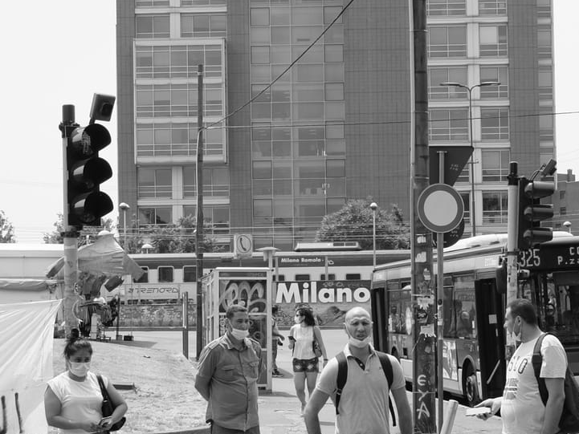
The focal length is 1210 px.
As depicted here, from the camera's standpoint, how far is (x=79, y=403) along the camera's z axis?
8.44 m

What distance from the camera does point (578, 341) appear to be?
1830 cm

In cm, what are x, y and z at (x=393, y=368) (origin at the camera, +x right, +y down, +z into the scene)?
(68, 98, 772)

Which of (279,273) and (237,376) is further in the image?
(279,273)

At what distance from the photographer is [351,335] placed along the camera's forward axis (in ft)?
25.2

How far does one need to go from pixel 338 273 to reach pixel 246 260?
5.18 m

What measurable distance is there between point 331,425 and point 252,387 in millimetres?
7771

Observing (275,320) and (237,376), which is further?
(275,320)

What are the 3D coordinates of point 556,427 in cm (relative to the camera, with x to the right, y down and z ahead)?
(168, 133, 749)

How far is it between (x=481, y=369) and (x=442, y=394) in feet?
17.9

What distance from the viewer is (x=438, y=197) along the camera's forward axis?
45.4 ft

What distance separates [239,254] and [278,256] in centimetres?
584

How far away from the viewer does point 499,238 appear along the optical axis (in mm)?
19865

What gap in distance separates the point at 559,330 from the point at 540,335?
1096cm

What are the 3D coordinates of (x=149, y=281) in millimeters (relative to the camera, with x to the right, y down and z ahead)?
(-7670, 3606, 66557)

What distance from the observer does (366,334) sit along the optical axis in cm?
770

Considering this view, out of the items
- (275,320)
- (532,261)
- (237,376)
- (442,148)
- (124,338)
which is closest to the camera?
(237,376)

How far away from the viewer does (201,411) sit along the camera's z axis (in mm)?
18890

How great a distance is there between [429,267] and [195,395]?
842 centimetres

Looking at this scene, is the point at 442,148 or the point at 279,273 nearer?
the point at 442,148

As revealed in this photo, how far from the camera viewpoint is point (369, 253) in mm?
45579

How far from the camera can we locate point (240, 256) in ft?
99.2

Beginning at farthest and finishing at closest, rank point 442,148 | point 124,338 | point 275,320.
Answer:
point 124,338 → point 275,320 → point 442,148
